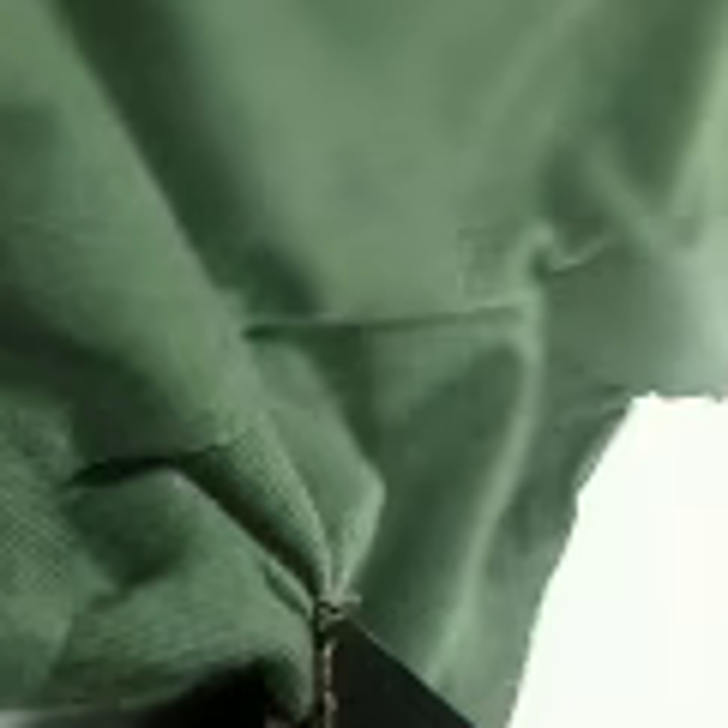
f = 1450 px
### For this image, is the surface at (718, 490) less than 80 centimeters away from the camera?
Yep.

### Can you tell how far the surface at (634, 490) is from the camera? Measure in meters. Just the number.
0.317

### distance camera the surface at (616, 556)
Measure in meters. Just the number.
0.327

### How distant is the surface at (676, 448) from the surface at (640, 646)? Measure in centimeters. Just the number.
6.7

